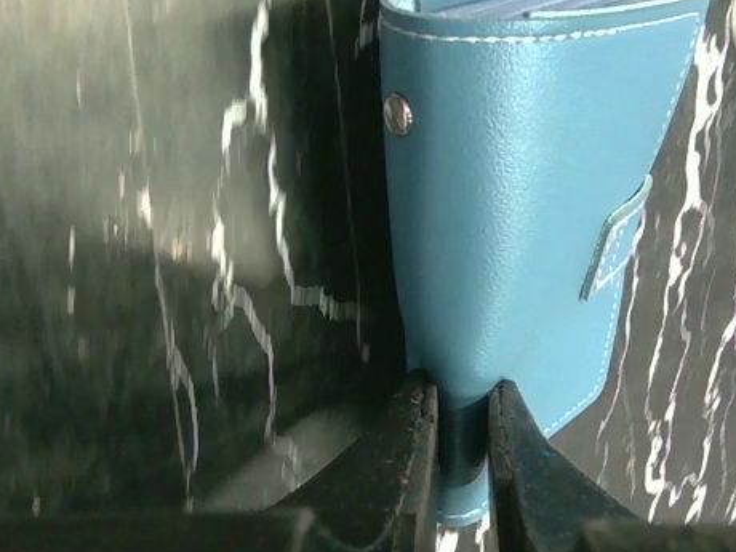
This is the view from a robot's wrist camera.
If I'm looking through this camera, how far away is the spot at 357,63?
The camera is 5.4 inches from the spot at 357,63.
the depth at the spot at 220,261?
5.1 inches.
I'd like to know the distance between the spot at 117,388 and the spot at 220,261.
Roughly 1.1 inches.
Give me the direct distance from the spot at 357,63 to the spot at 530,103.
Roughly 1.7 inches.
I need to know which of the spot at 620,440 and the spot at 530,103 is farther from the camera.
The spot at 620,440, it's more distant.
